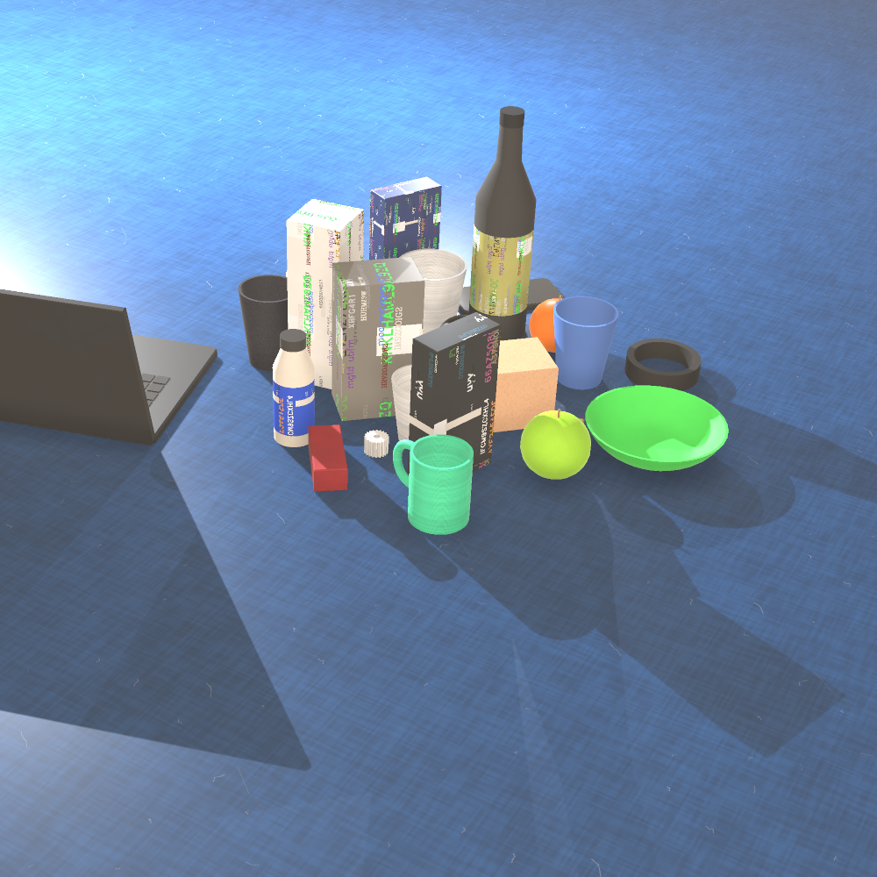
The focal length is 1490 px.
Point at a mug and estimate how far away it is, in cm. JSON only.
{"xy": [437, 482], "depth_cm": 154.4}
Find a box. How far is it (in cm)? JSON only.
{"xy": [373, 331], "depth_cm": 170.3}
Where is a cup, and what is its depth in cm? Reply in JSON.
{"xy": [582, 339], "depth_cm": 179.5}
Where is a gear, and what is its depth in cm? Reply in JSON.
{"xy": [376, 444], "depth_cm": 168.7}
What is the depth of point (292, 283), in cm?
176.0
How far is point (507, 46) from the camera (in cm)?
293.5
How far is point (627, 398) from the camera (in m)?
1.776
